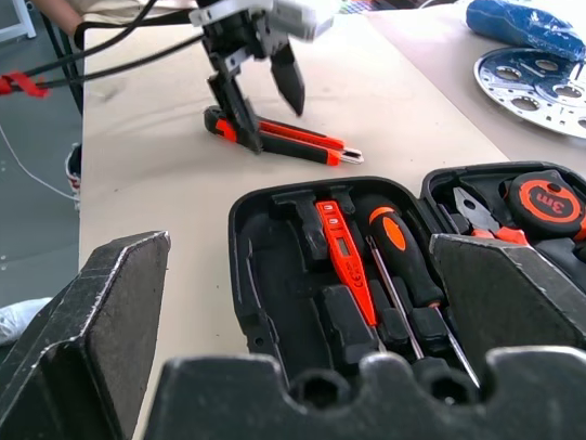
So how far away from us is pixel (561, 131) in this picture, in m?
It's about 0.412 m away.
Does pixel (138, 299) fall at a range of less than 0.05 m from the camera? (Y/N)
N
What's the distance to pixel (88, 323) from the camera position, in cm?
I'd say 5.9 cm.
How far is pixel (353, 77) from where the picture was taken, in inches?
It's about 19.0 in away.
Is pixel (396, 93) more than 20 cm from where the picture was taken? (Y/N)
Y
